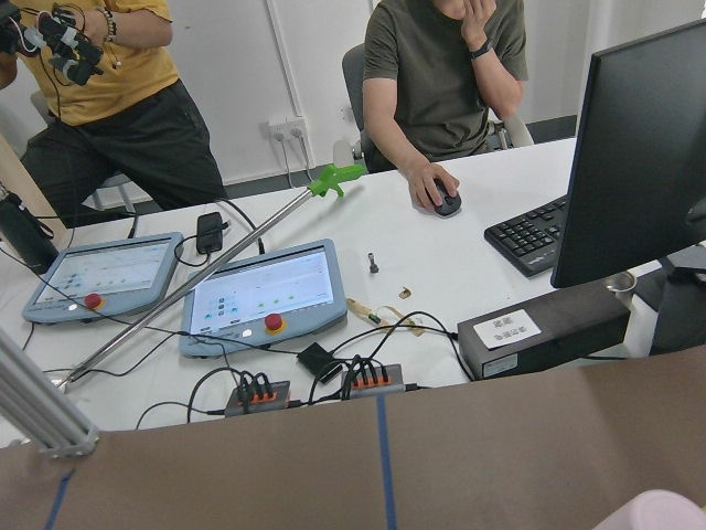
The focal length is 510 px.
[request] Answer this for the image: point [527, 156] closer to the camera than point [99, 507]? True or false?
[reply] false
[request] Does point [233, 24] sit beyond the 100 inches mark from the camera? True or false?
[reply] false
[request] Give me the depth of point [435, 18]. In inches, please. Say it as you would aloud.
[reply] fifty-three inches
